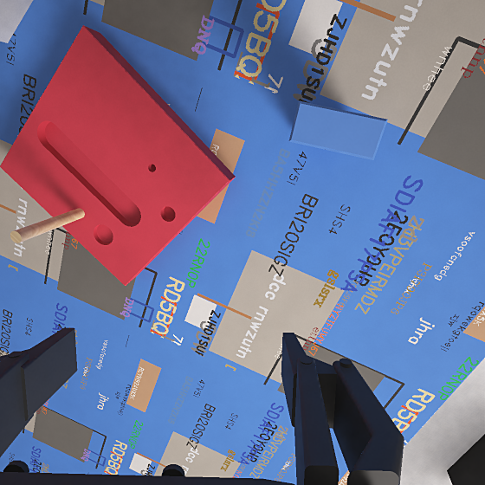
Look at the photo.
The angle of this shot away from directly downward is 23 degrees.
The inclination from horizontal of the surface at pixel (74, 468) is 0 degrees.
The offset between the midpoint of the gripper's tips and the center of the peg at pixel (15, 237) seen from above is 4.4 inches.
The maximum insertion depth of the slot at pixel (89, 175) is 0.3 inches.
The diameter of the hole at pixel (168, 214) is 0.4 inches.
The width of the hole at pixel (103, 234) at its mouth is 0.6 inches.
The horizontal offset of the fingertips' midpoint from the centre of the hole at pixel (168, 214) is 2.3 inches.
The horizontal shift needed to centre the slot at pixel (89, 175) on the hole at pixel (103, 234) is 1.7 inches.
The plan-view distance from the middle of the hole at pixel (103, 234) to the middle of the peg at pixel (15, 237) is 0.9 inches.
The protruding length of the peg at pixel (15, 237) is 2.1 inches.
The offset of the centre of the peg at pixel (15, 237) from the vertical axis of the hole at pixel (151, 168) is 2.7 inches.
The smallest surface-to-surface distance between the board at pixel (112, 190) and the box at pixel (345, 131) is 1.9 inches.
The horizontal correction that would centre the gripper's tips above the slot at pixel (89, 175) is 4.5 inches.
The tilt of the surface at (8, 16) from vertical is 0 degrees.
